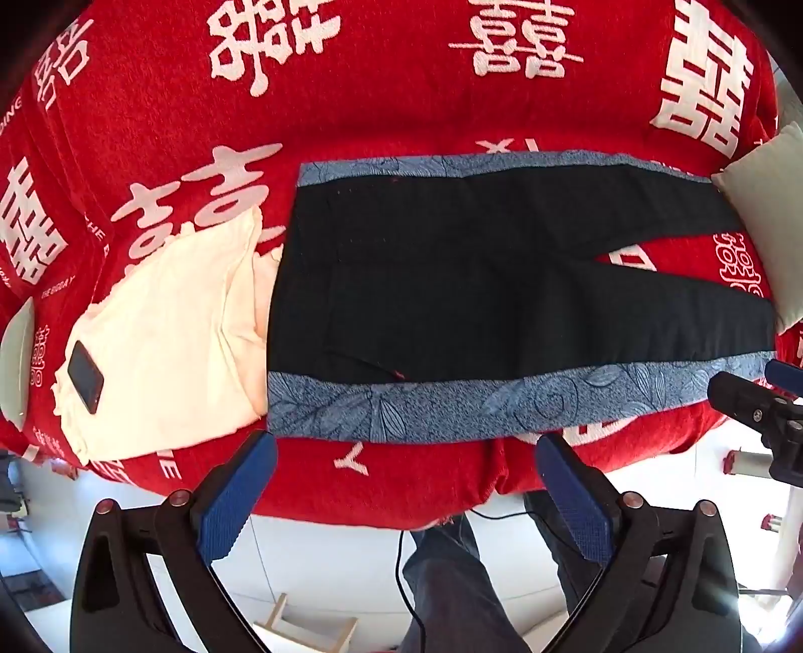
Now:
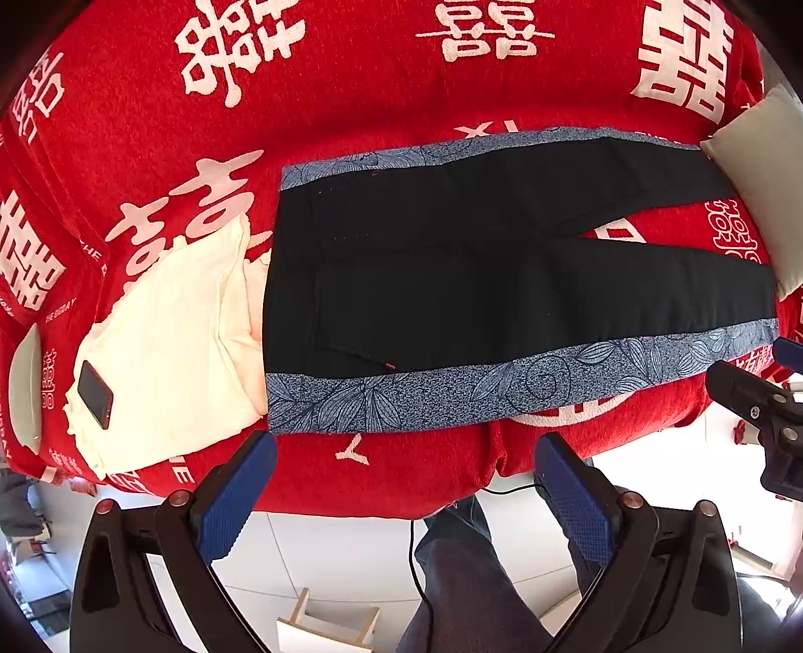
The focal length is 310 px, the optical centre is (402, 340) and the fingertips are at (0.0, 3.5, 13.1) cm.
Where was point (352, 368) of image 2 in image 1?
[359, 375]
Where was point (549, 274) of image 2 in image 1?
[564, 295]
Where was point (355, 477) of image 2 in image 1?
[351, 486]
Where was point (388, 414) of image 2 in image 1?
[393, 424]
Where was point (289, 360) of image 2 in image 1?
[295, 361]
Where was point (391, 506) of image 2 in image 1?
[386, 517]
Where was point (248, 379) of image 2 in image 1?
[248, 376]
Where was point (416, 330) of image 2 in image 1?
[428, 341]
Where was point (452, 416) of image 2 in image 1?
[459, 430]
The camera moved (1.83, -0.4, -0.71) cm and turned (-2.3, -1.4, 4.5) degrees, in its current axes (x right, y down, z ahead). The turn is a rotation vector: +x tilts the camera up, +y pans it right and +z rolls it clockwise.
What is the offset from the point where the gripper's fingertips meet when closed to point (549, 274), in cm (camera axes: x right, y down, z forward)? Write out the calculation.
Match in image 1: (564, 295)
Lens distortion: too large to triangulate
Depth: about 28.7 cm
Right of the camera: about 15.1 cm
Down from the camera: about -6.7 cm
From the fingertips = (right, down, depth) - fingertips = (15.1, -6.7, 28.7) - (0.0, 3.5, 13.1) = (15.1, -10.2, 15.6) cm
Is that point where the fingertips would close? no
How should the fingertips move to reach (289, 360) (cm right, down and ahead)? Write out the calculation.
Match in image 1: (295, 361)
Lens distortion: too large to triangulate
Depth: about 29.9 cm
Right of the camera: about -11.5 cm
Down from the camera: about 2.1 cm
From the fingertips = (right, down, depth) - fingertips = (-11.5, 2.1, 29.9) - (0.0, 3.5, 13.1) = (-11.5, -1.4, 16.8) cm
Is that point where the fingertips would close? no
